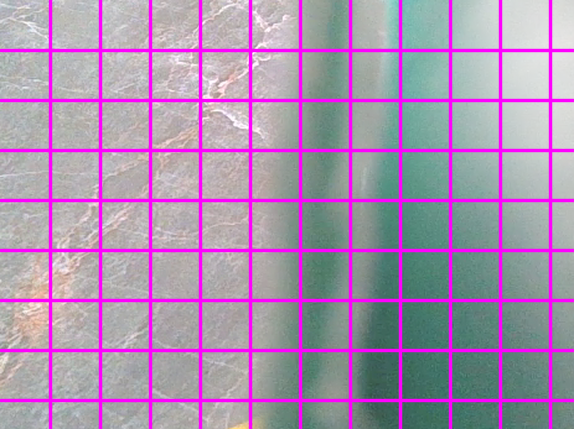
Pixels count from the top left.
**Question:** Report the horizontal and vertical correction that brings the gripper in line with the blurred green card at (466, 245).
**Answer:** Right by 2.5 centimeters, up by 1.3 centimeters.

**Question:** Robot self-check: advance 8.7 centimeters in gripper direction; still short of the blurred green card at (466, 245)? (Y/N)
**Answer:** N.

